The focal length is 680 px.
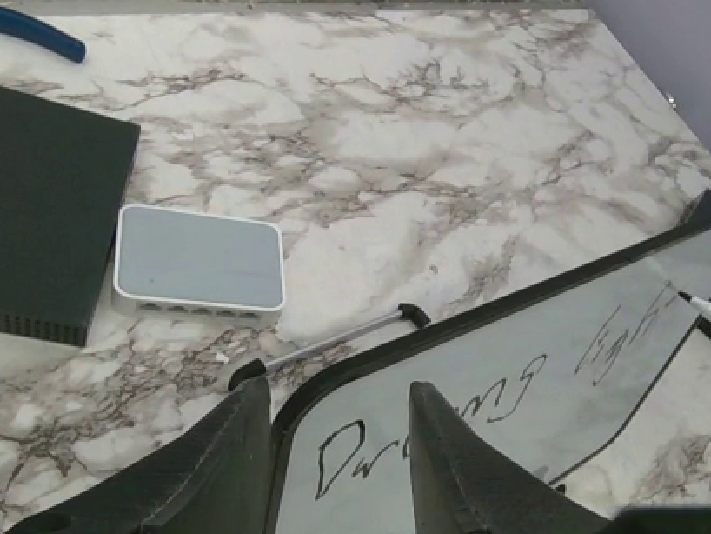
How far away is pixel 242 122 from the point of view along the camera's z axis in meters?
0.54

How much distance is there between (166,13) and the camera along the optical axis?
576 mm

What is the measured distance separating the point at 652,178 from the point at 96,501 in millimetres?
727

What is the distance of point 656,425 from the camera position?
517mm

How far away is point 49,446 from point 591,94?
650 mm

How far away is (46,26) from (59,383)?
0.27 m

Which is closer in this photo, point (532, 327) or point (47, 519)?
point (47, 519)

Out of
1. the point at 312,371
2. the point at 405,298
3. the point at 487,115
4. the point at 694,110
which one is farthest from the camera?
the point at 694,110

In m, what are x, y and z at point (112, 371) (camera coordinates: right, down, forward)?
(-0.138, 0.059, 0.386)

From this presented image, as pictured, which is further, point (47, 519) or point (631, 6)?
point (631, 6)

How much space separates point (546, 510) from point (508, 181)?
56.2 centimetres

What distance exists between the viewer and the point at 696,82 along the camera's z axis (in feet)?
2.71

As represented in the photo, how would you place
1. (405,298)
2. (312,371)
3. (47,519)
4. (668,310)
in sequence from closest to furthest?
(47,519) → (668,310) → (312,371) → (405,298)

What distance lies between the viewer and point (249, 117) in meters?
0.54

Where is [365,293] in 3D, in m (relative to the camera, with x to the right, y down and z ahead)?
(0.008, 0.019, 0.485)

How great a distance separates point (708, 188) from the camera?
701 millimetres

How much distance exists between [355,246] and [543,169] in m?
0.24

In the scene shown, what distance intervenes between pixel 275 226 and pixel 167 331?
0.10 metres

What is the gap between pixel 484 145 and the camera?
0.63 meters

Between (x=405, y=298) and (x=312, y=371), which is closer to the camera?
(x=312, y=371)

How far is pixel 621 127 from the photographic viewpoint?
0.74 metres

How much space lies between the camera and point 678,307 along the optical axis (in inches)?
13.77

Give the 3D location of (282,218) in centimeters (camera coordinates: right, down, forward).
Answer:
(-5.2, -3.4, 49.6)
